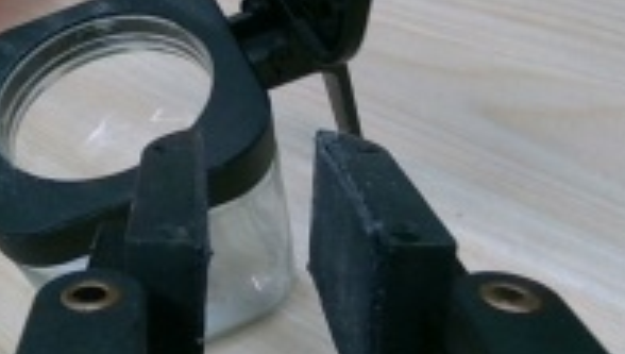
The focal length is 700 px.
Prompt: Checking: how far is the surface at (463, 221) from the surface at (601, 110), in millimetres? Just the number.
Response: 68

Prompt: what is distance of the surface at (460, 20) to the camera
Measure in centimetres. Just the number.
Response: 29

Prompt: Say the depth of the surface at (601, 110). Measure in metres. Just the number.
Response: 0.26

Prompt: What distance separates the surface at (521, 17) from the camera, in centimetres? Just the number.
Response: 29

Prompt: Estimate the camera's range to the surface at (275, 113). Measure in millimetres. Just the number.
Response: 267

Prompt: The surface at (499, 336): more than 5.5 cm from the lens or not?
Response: Yes.

